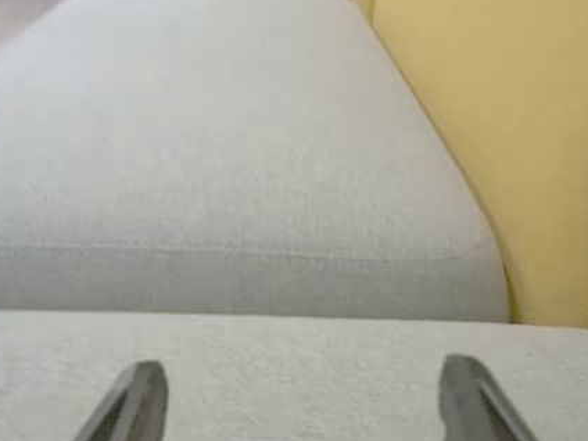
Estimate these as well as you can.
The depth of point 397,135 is 27.4in.
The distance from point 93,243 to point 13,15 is 95.0in.
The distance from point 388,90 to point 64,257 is 18.6in.
